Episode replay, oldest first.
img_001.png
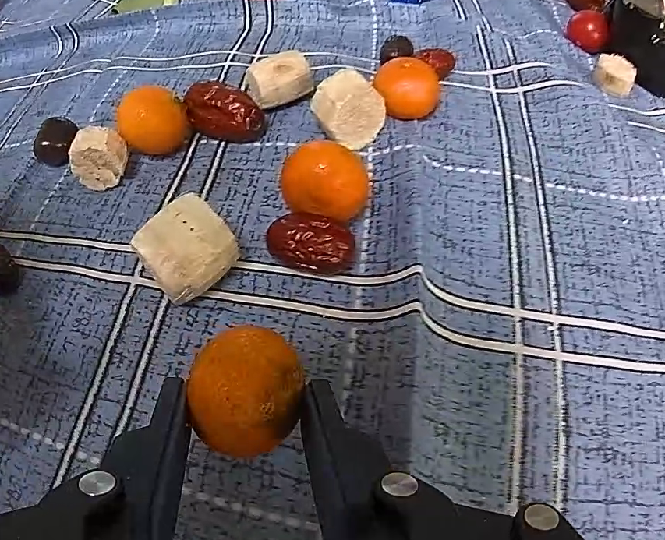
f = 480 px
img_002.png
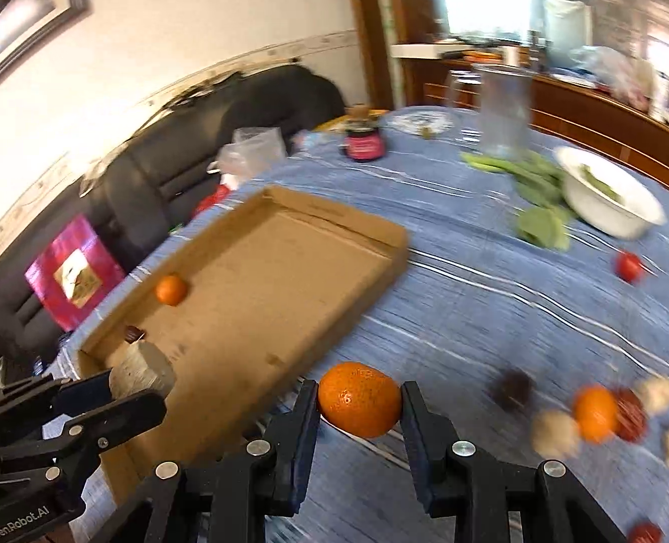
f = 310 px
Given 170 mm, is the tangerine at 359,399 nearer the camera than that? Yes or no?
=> yes
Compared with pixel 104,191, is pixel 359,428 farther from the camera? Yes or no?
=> no
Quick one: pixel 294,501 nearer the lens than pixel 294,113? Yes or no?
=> yes
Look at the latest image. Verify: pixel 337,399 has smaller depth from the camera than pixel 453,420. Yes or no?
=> yes
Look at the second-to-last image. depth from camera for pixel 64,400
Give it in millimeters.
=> 148 mm, roughly.
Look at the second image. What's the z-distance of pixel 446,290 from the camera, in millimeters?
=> Roughly 242 mm from the viewpoint.
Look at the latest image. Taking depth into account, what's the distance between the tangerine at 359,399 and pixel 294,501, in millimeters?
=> It comes to 45 mm.
